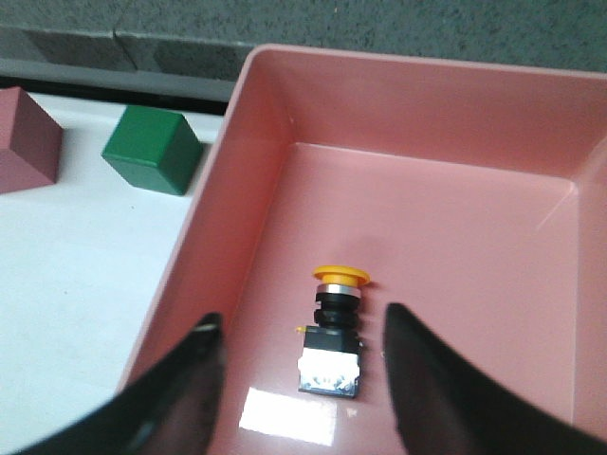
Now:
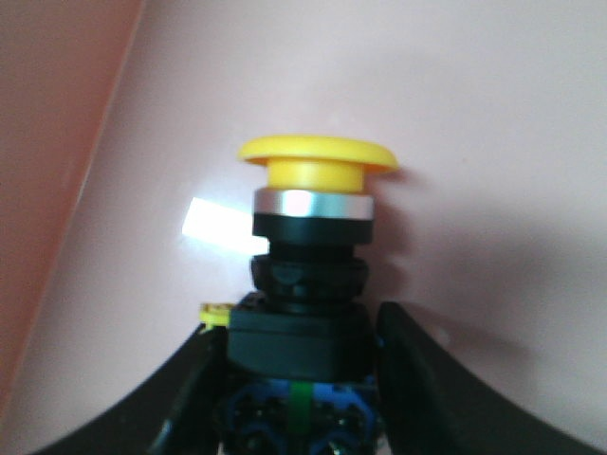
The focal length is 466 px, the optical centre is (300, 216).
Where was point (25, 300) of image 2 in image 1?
hidden
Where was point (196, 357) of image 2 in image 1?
on the gripper
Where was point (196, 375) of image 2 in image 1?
on the gripper
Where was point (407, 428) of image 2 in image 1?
on the gripper
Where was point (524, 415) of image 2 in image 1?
on the gripper
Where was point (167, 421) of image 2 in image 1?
on the gripper
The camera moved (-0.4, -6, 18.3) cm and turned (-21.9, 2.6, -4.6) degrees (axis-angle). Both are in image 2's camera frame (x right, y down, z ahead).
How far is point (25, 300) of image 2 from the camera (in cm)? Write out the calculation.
Same point in image 1: hidden, so can't triangulate
Depth: about 12.8 cm
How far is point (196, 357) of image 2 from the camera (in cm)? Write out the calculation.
Same point in image 1: it moves with the camera, so can't triangulate
Depth: about 8.9 cm
